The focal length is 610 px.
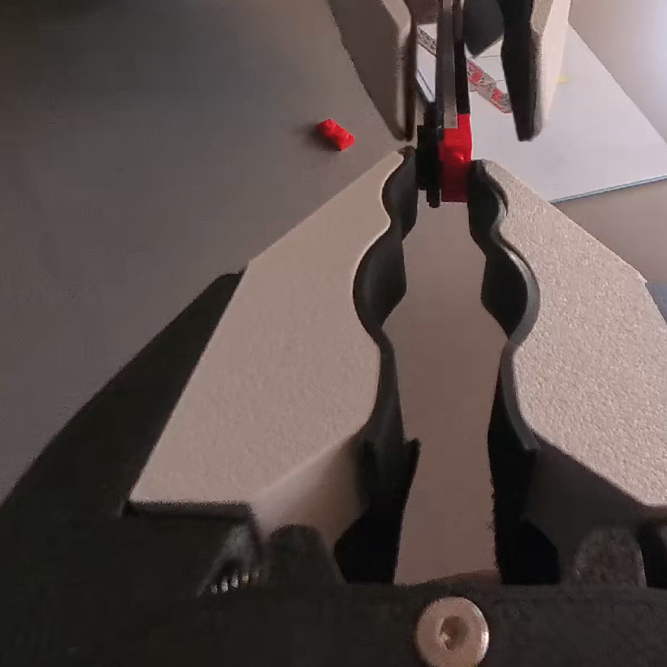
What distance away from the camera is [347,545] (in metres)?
0.20

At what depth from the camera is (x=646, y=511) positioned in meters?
0.06

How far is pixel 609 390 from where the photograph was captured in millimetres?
75

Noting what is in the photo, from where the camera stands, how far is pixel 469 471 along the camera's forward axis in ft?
0.68

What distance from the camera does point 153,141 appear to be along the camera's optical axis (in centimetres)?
25.7

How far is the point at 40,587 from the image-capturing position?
0.07m

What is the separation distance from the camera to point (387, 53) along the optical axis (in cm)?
13.8

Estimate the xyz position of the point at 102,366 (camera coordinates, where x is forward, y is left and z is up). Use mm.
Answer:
(213, 68, -6)

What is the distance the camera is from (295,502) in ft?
0.24

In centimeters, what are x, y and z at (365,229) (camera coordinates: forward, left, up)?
(10.5, -0.6, 1.9)

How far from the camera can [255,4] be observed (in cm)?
30.7
